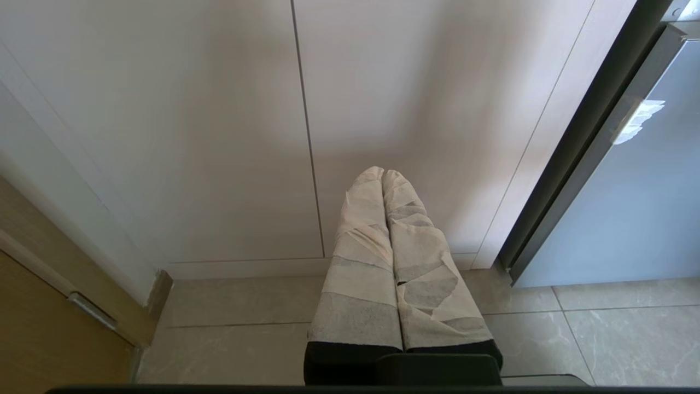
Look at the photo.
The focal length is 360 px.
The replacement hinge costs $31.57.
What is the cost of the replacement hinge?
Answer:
$31.57
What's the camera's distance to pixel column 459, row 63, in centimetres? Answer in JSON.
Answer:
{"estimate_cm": 61.7}
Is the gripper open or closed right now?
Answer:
The gripper is closed, with its two fingers pressed together.
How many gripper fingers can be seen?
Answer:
There are two gripper fingers.
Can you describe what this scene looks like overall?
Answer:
The view looks down at pale, flat cabinet-like panels standing on a grey tiled floor. A grey panel with a torn white sticker is on the right, and a brown wooden door or panel is at the lower left. Two gripper fingers wrapped in whitish tape reach in from the bottom.
